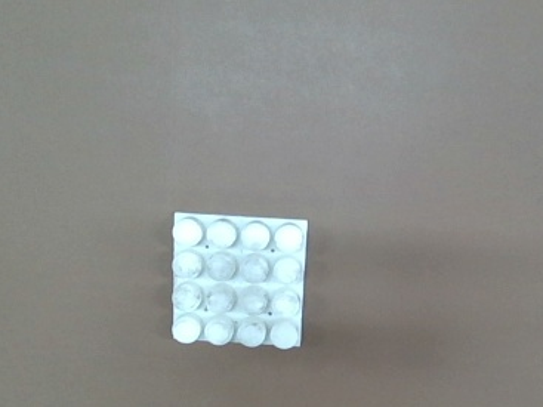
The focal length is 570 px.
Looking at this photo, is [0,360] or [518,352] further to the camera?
[0,360]

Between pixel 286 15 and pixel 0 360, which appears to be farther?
pixel 0 360

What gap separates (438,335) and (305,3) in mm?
336

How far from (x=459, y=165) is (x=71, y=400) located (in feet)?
1.489

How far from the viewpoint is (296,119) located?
1.770ft

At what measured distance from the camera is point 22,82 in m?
0.557

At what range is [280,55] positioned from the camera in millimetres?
535

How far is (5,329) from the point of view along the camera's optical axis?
58.6 centimetres

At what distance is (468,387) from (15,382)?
0.462 metres

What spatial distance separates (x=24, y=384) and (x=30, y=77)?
30.2 centimetres

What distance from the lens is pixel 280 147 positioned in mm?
544

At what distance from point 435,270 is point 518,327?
0.104 meters

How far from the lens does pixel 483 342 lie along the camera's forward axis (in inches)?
21.48

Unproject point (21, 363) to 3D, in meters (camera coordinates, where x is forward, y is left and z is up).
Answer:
(0.589, 0.252, -0.163)

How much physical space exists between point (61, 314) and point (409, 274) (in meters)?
0.346

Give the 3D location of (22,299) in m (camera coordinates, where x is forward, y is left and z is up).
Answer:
(0.581, 0.245, -0.096)

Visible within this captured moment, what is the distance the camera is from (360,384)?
0.562 metres

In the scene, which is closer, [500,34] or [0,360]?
[500,34]

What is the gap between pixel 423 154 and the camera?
532 millimetres

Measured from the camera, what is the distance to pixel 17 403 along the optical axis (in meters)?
0.594

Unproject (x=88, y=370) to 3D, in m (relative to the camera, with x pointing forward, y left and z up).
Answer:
(0.584, 0.185, -0.170)
